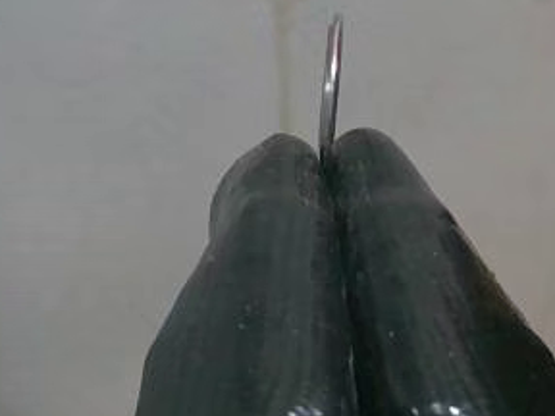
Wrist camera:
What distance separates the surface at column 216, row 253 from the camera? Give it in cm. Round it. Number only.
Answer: 7
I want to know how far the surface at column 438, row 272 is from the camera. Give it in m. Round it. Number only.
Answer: 0.07
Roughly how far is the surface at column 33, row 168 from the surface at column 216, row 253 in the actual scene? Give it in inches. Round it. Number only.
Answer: 23
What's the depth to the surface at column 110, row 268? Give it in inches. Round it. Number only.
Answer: 26
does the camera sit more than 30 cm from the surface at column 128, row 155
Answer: Yes.
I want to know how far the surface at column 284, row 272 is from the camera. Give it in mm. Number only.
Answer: 66
